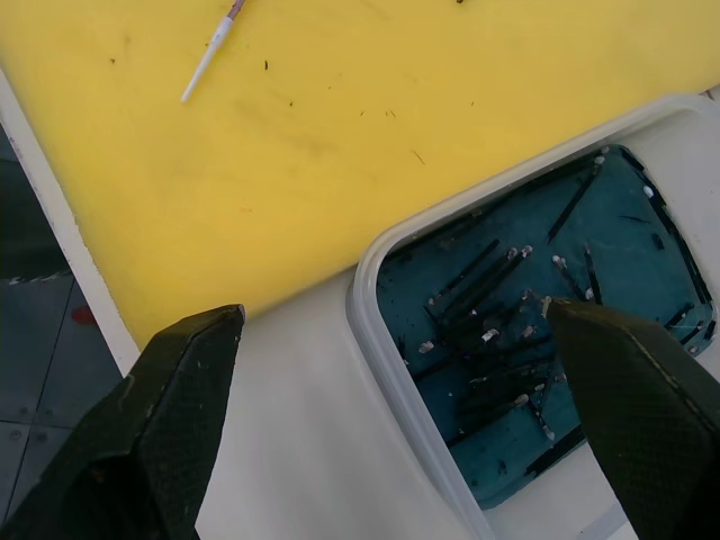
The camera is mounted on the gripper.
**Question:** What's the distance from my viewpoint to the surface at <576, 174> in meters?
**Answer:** 0.233 m

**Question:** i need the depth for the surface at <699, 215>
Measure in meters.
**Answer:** 0.238 m

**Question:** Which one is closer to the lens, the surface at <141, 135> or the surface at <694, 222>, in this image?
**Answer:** the surface at <141, 135>

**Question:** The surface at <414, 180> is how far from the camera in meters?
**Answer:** 0.212 m

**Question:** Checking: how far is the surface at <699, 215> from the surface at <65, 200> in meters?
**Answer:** 0.311 m

